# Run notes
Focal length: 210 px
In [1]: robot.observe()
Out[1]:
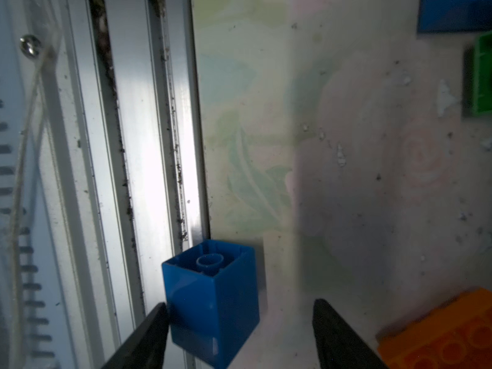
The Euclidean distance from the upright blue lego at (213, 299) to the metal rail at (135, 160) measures 8.0 cm.
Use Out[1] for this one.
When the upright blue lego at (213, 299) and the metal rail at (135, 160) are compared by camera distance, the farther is the metal rail.
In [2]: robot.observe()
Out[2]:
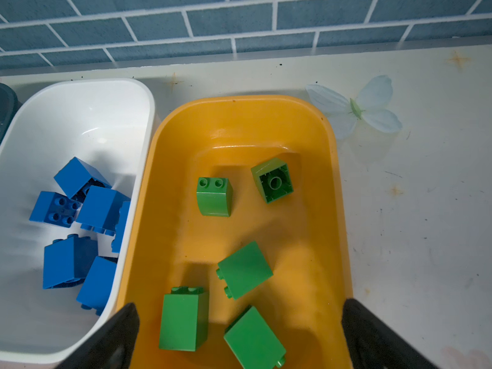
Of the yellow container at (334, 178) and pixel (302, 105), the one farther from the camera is pixel (302, 105).
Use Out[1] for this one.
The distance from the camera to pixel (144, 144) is 11.2 cm.
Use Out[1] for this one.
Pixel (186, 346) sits 9.1 cm from the camera.
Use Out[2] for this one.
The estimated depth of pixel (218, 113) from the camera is 21.5 cm.
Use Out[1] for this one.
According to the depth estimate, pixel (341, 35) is 10.5 cm from the camera.
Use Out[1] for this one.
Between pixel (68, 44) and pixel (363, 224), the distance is 17.8 cm.
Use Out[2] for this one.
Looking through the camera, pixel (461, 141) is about 24.5 cm away.
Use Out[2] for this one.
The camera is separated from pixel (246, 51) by 34.5 cm.
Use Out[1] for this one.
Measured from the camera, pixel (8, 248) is 11.7 cm away.
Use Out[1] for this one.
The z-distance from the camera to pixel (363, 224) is 11.5 cm.
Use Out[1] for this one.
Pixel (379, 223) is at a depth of 11.5 cm.
